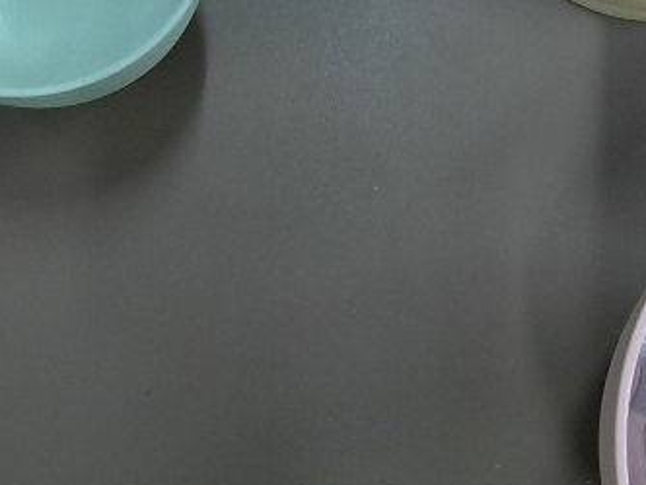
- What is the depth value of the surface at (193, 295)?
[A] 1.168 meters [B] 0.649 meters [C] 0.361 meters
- [C]
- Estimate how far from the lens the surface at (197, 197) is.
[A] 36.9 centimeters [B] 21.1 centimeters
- [A]
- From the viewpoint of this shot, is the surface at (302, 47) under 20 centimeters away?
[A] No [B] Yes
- [A]
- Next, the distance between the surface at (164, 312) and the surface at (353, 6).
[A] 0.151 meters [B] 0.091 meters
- [A]
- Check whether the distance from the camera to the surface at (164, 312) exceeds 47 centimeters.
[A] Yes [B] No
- [B]
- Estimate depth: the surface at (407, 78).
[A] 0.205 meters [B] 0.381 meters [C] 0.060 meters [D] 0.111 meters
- [B]
